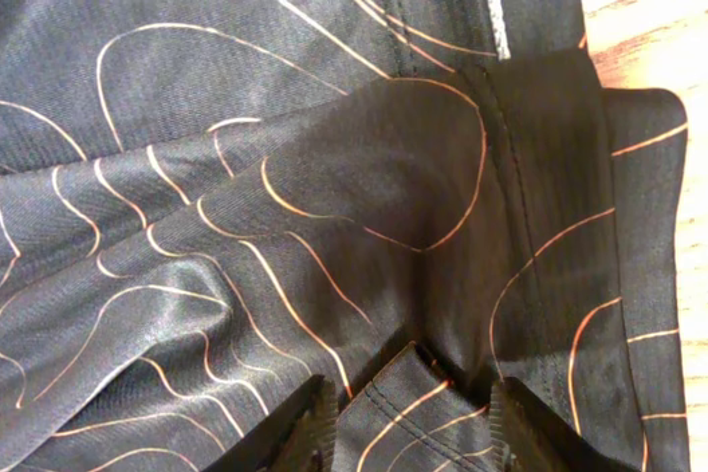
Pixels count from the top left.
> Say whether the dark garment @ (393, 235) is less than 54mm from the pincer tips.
yes
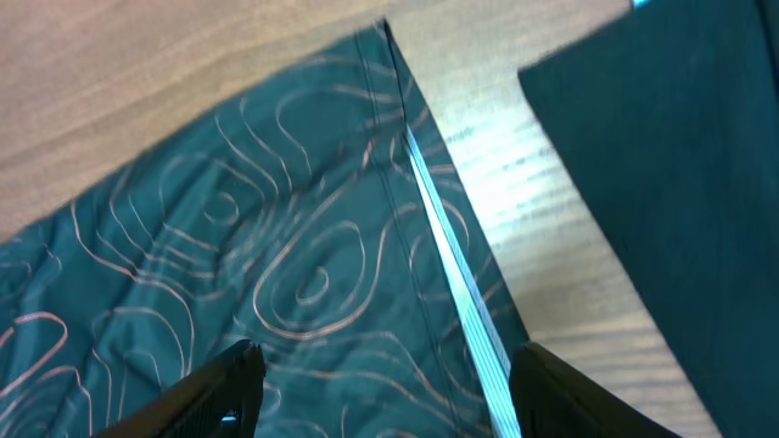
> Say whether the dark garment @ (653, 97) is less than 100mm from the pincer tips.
no
